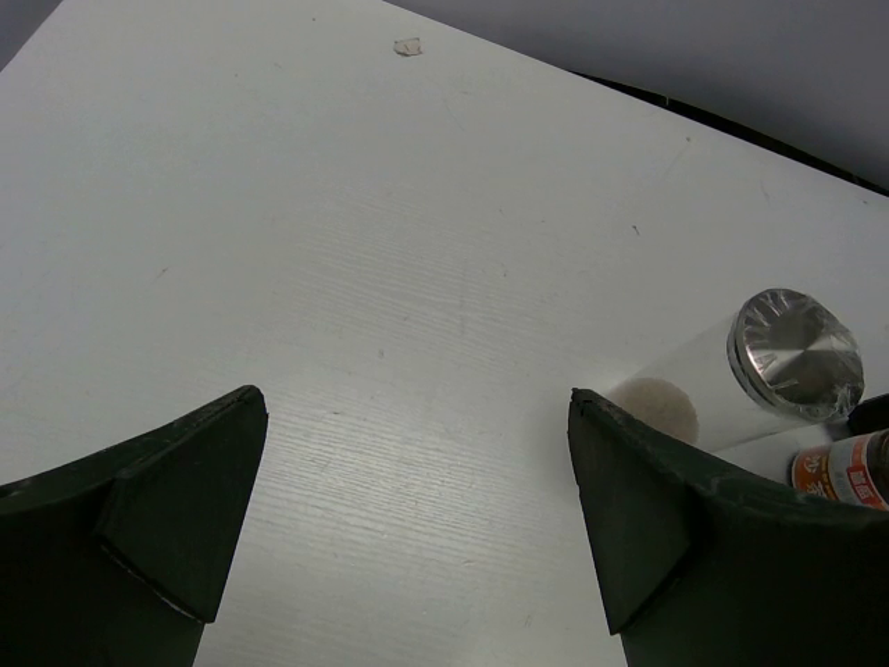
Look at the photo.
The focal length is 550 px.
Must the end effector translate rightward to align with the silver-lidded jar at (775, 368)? yes
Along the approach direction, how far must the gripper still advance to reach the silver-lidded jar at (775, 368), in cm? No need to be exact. about 7 centimeters
